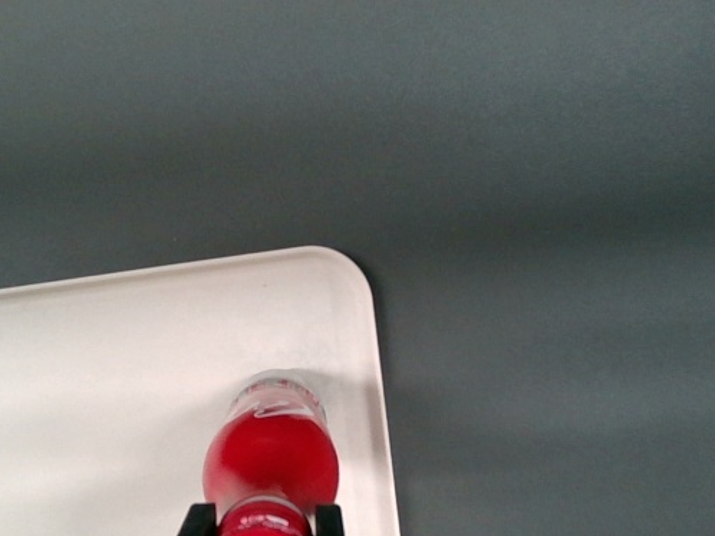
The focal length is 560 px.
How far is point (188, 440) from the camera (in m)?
0.330
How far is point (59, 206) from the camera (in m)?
0.325
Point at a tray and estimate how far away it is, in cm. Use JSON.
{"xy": [19, 431], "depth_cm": 33.6}
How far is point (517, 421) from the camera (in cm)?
32.1
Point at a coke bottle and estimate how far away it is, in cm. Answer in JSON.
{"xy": [272, 470], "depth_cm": 17.2}
